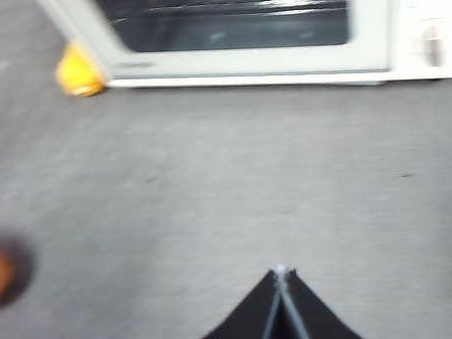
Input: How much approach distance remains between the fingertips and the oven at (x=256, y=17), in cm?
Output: The oven at (x=256, y=17): 29.9 centimeters.
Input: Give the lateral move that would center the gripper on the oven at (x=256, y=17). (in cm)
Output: It comes to 2.3 centimeters left.
